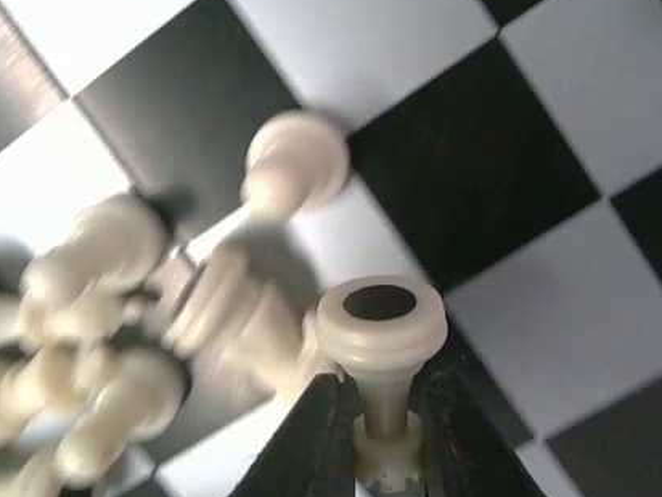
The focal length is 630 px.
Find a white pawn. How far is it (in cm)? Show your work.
Location: (381, 322)
Opposite edges: (367, 277), (420, 461)
Span in the image = √((420 - 367)² + (461 - 277)²) = 191 px
Physical span ≈ 2.6 cm
Depth = focal length × physical span / span in the image = 630 × 2.6 / 191 = 8.6 cm
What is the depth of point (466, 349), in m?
0.108
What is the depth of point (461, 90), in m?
0.099
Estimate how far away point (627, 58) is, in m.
0.096
